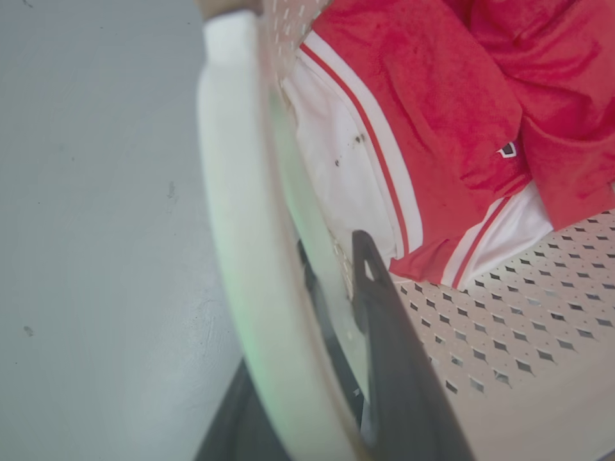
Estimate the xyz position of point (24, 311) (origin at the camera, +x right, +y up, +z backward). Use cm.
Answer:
(-34.6, -9.9, -41.0)

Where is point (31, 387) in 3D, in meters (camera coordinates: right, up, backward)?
(-0.348, -0.199, -0.421)

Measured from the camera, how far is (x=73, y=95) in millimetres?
391

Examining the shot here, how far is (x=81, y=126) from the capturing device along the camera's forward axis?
39.4 centimetres

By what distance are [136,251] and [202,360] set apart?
160mm

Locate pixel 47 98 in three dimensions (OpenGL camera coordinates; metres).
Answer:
(-0.310, 0.158, -0.391)

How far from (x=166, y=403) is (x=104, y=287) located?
0.555ft

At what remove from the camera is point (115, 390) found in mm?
424

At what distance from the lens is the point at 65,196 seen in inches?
15.66

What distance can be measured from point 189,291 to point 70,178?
0.20 metres

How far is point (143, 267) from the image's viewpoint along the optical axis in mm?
404

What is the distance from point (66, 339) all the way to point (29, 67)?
33.2cm

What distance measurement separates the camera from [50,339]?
41.3cm

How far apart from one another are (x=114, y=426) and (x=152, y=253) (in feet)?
0.79

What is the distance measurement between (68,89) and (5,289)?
25.4 cm

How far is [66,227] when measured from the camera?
1.311ft

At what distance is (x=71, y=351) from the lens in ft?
1.36

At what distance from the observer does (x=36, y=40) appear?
382 millimetres
